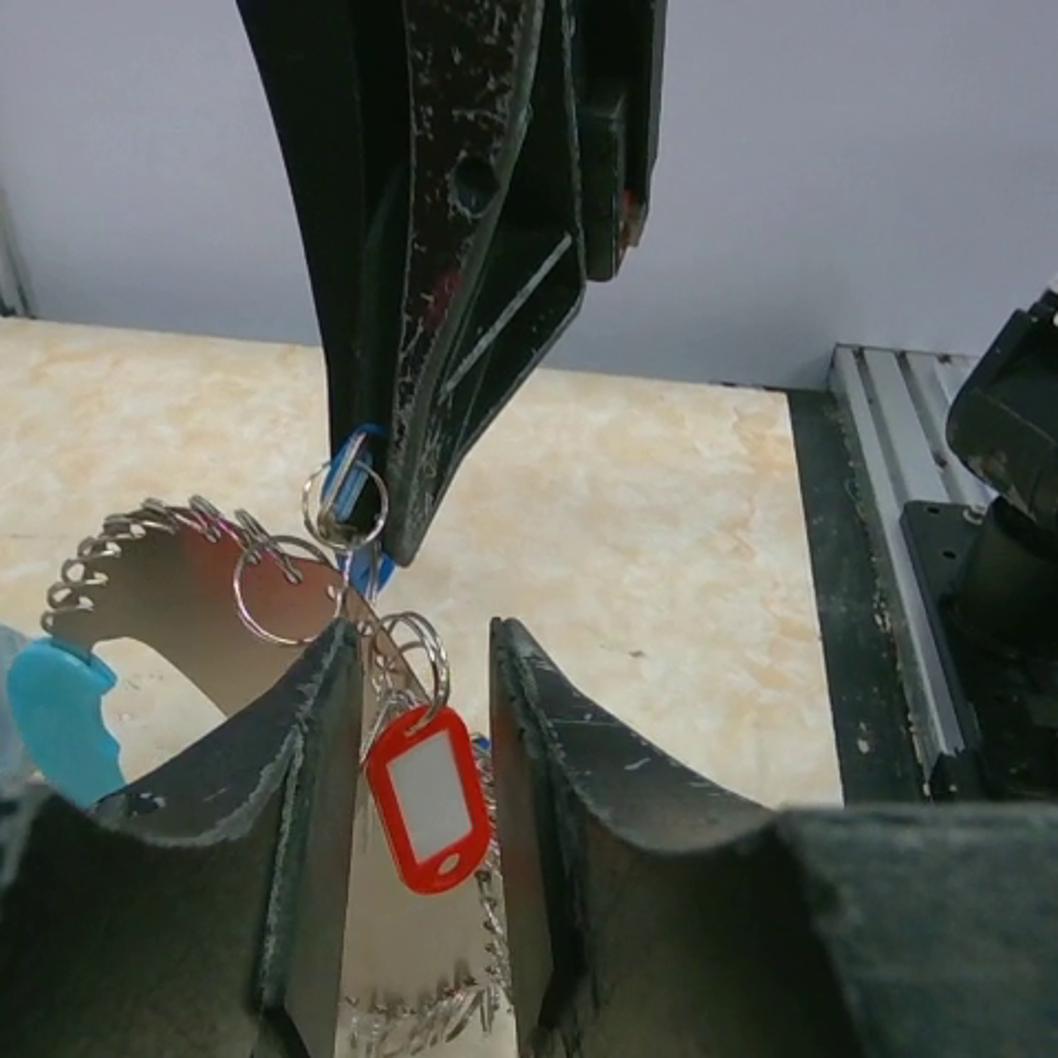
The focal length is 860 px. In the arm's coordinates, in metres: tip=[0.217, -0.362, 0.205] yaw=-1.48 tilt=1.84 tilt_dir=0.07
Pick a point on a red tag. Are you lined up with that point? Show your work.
Red tag: pixel (422, 776)
Spot straight below the gripper: (438, 757)
Gap right in the image ≈ -0.003 m
Gap up in the image ≈ -0.001 m
Image right, in the arm's axes = (cos(yaw), sin(yaw)) = (cos(-1.48), sin(-1.48)) = (0.091, -0.996)
Image up, in the arm's axes = (-sin(yaw), cos(yaw)) = (0.996, 0.091)
Move = gap right × image right + gap up × image up = -0.003 × (0.091, -0.996) + (-0.001) × (0.996, 0.091) = (-0.001, 0.003) m
New position = tip + move = (0.217, -0.362) + (-0.001, 0.003) = (0.216, -0.359) m
Distance to move = √((-0.001)² + 0.003²) = 0.003 m
Lined up (within 0.02 m)? 0.003 < 0.02, so yes
